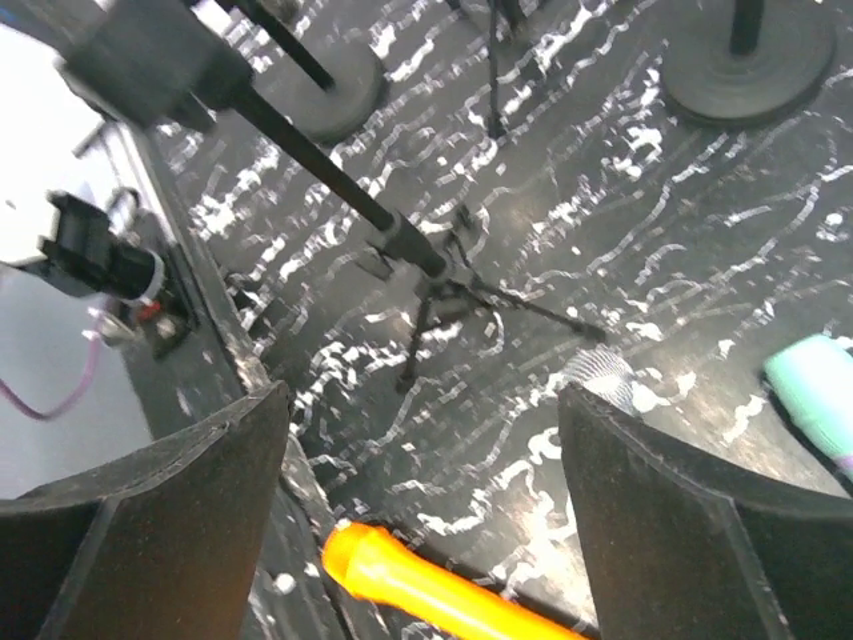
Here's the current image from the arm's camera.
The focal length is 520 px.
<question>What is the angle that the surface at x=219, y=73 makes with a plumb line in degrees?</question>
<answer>16</answer>
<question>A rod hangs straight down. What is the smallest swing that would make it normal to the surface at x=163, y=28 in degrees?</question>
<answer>53</answer>
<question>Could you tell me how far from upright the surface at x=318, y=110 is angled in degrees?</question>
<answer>86</answer>
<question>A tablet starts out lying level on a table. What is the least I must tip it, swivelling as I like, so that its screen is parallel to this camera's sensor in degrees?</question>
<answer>30</answer>
